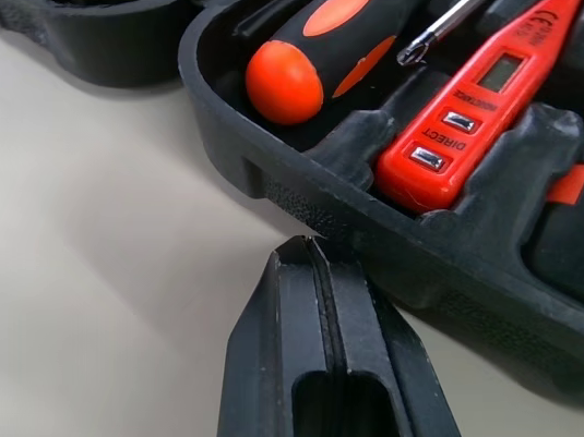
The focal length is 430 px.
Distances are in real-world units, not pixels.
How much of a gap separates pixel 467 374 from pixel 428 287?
0.026 metres

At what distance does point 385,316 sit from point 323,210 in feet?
0.105

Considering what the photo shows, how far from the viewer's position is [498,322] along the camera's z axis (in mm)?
80

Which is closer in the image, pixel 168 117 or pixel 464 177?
pixel 464 177

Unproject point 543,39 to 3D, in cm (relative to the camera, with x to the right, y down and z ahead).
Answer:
(6.4, -4.6, 11.4)

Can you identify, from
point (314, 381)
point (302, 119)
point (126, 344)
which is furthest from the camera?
point (302, 119)

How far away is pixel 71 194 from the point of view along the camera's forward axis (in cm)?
10.9

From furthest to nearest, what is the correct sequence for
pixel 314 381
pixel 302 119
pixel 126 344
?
pixel 302 119 → pixel 126 344 → pixel 314 381

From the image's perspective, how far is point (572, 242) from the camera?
0.273ft

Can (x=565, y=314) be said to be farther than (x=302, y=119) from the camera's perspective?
No

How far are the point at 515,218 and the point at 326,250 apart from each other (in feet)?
0.126

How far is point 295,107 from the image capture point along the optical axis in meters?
0.107

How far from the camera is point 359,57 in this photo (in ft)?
0.364

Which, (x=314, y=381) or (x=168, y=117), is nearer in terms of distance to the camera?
(x=314, y=381)

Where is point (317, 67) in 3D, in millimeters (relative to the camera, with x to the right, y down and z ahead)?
(6, -36, 105)

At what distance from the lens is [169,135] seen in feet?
0.390

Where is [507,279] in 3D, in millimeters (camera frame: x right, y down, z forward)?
(37, 10, 74)

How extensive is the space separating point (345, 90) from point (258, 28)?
0.091 ft

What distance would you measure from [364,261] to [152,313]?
4.8 centimetres

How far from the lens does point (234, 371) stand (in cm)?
6.1

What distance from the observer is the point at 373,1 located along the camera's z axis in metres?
0.112

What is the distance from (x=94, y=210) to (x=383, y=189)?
7.1 cm

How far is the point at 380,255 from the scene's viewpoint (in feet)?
0.275
